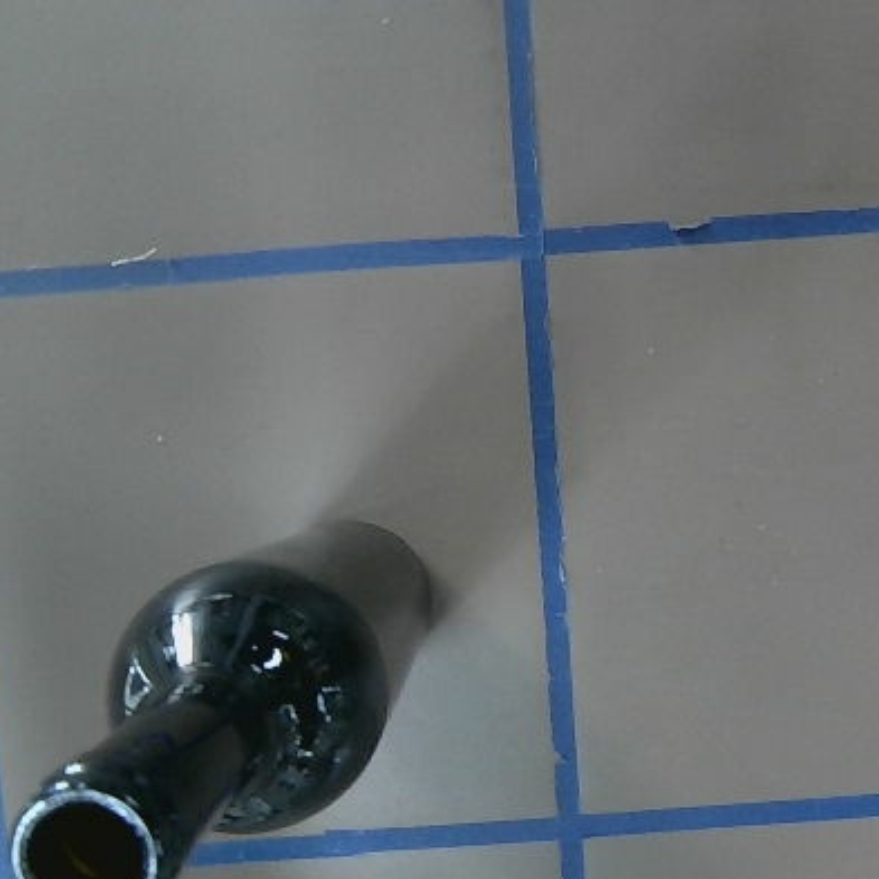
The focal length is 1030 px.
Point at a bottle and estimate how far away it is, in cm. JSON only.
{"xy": [256, 719], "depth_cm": 23.7}
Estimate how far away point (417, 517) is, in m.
0.420
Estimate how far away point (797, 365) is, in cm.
41.5
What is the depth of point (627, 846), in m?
0.436
